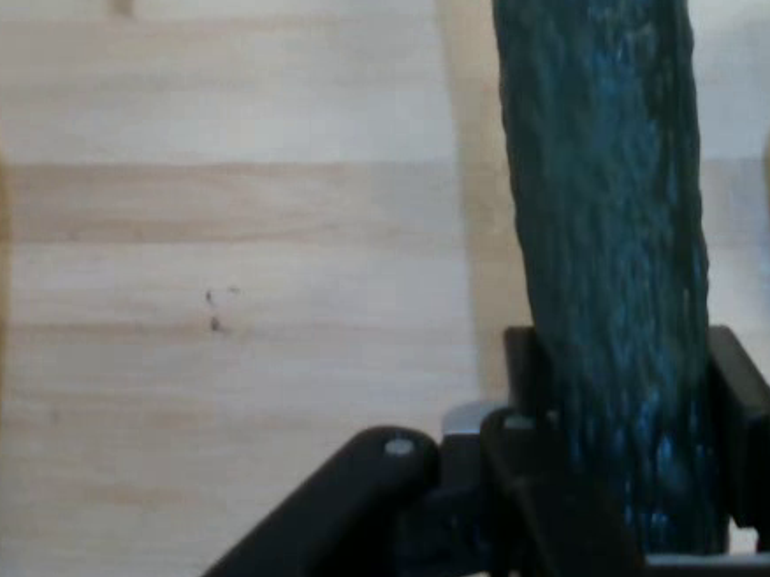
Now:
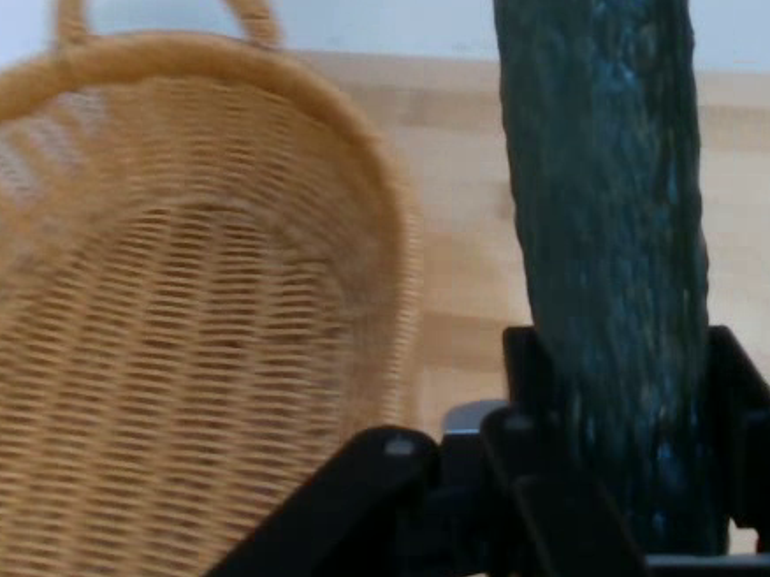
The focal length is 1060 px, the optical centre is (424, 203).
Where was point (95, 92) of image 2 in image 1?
out of view
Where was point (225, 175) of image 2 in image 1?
out of view
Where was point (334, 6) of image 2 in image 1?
out of view
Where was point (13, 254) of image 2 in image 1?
out of view
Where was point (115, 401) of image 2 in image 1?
out of view
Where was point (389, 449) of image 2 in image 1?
on the gripper
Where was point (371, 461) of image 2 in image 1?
on the gripper
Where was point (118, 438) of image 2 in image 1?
out of view
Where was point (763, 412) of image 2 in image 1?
on the gripper
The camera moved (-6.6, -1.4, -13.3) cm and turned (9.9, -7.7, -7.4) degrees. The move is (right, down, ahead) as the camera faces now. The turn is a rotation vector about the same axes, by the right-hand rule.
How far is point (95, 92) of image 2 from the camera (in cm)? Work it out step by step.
In image 1: out of view, so can't triangulate
Depth ≈ 52.2 cm
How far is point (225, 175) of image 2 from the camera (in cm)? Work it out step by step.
In image 1: out of view, so can't triangulate
Depth ≈ 49.5 cm
